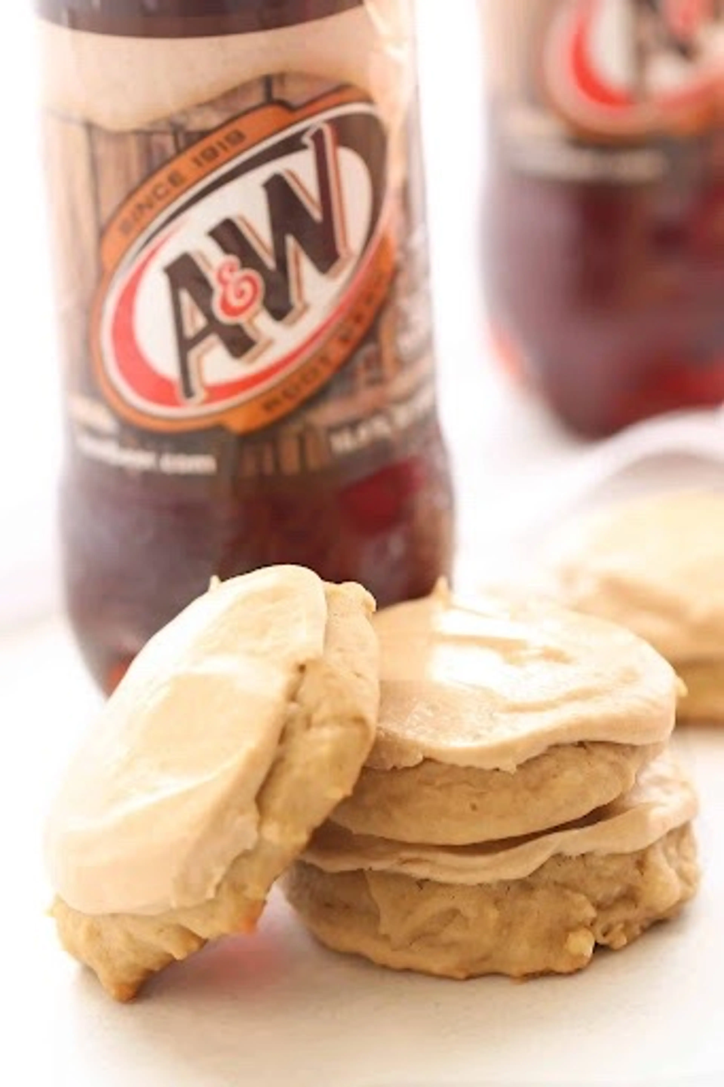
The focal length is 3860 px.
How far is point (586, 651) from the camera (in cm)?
61.0
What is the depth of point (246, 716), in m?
0.566
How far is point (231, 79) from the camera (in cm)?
62.6
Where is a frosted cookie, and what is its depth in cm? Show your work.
Pixel: (210, 769)
Edge pixels: (83, 961), (334, 586)
Apparent size = √((334 − 83)² + (961 − 586)²) = 451 px
True size ≈ 6.7 cm
Depth = focal length × true size / apparent size = 3860 × 6.7 / 451 = 57.3 cm
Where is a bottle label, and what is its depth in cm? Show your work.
Pixel: (245, 283)
Edge pixels: (251, 475), (281, 32)
Apparent size = √((281 − 251)² + (475 − 32)²) = 444 px
True size ≈ 7.5 cm
Depth = focal length × true size / apparent size = 3860 × 7.5 / 444 = 65.2 cm
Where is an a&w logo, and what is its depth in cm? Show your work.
Pixel: (247, 270)
Edge pixels: (133, 420), (371, 103)
Apparent size = √((371 − 133)² + (420 − 103)²) = 396 px
True size ≈ 6.6 cm
Depth = focal length × true size / apparent size = 3860 × 6.6 / 396 = 64.3 cm
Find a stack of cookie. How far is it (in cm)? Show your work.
Pixel: (505, 798)
Edge pixels: (377, 961), (632, 635)
Apparent size = √((632 − 377)² + (961 − 635)²) = 414 px
True size ≈ 6.3 cm
Depth = focal length × true size / apparent size = 3860 × 6.3 / 414 = 58.7 cm
